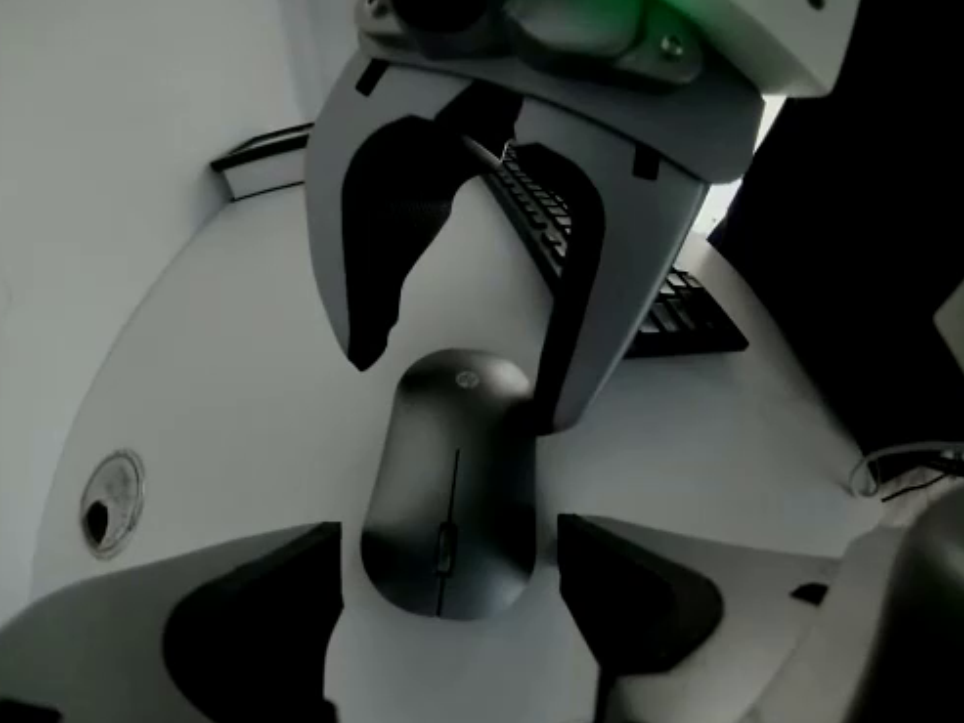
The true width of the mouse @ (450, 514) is 2.1in.
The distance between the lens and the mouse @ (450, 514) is 3.3in.
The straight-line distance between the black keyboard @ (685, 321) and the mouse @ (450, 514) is 7.0in.
